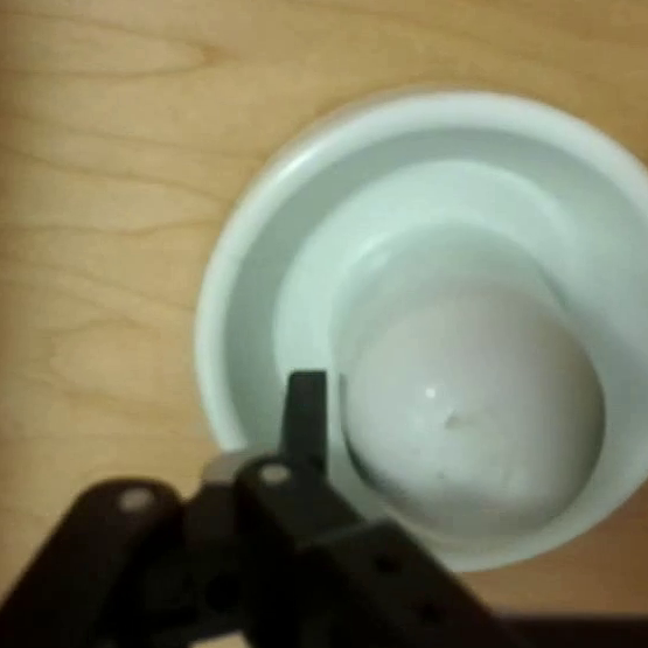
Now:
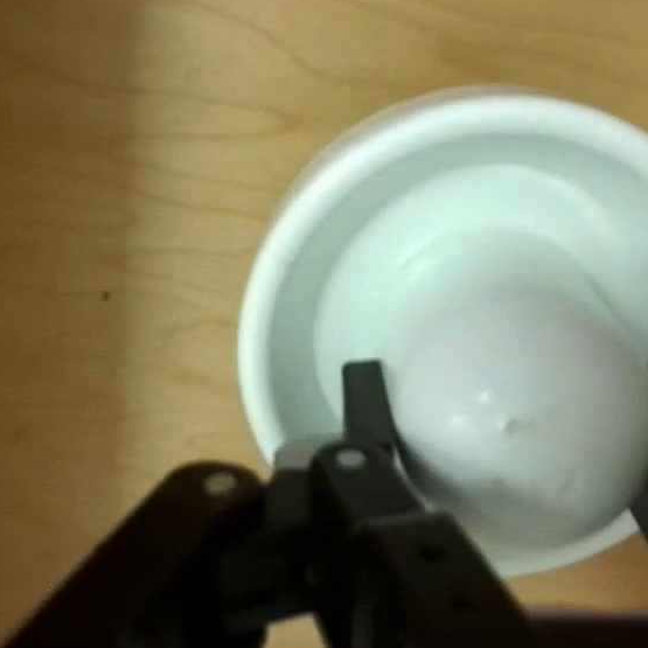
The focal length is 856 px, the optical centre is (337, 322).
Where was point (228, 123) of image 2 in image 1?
[125, 56]
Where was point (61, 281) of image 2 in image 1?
out of view
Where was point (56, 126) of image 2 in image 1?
out of view
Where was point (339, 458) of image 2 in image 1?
on the gripper
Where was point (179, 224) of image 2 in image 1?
[62, 193]
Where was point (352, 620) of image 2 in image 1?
on the gripper
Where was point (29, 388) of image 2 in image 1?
out of view
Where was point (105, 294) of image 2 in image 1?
out of view
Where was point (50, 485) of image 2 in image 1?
out of view
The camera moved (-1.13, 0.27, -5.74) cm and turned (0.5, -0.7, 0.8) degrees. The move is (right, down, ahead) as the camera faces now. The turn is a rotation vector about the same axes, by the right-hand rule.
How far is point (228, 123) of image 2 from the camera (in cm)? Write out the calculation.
Same point in image 1: (125, 56)
Lens distortion: small
Corrected for the turn = (125, 56) rotated by (-0.5, 0.7, -0.8) degrees = (133, 68)
Disparity in x = 133 - 228 = -95 px
Pixels from centre = 133 - 337 = -204 px
Depth = (focal length · move right - pixels from centre · move ahead) / disparity = (856 · (-1.13) - (-204) · (-5.74)) / (-95) = (-967.28 - 1170.96) / (-95) = -2138.24 / (-95) = 22.5 cm
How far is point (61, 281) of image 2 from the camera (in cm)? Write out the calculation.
Same point in image 1: out of view, so can't triangulate
Depth ≈ 23.9 cm
